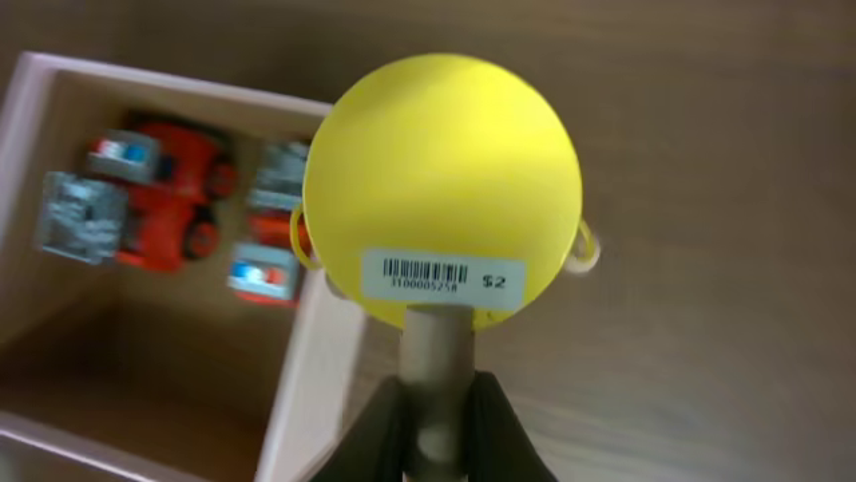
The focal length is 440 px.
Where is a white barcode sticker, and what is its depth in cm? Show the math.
Position in the image: (415, 276)
Endpoints: (362, 272), (523, 286)
Size in the image = sqrt((523 - 362)^2 + (286 - 272)^2) = 162 px
True size ≈ 3.0 cm
Distance from the camera = focal length * true size / size in the image = 440 * 3.0 / 162 = 8.1 cm
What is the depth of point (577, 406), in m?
0.267
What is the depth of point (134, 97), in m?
0.255
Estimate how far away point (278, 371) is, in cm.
29.3
